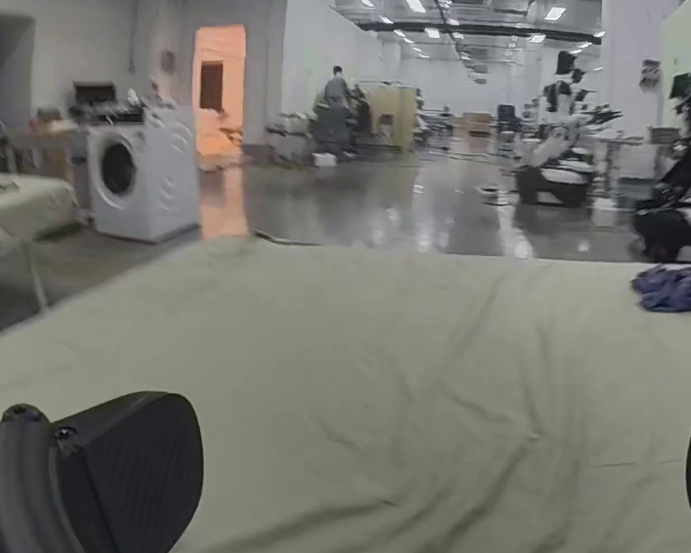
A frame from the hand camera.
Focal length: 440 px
Q: Am I right that the spot at pixel (581, 189) is closer to the camera than the spot at pixel (607, 492), or not? Yes or no?
A: No
Q: Of the spot at pixel (451, 81) and the spot at pixel (424, 361), which has the smaller depth?
A: The spot at pixel (424, 361)
Q: What's the length of the vector from the spot at pixel (382, 511) to the spot at pixel (581, 189), in millimetres?
A: 4122 millimeters
Q: Guess how far the spot at pixel (382, 511) is from the lens. Use millimetres.
A: 395 millimeters
Q: For this image, determine the depth of the spot at pixel (560, 266). Use millimetres.
A: 1027 millimeters
Q: Please report the distance between the lens and the spot at pixel (358, 100). Use millimetres.
A: 6710 millimeters
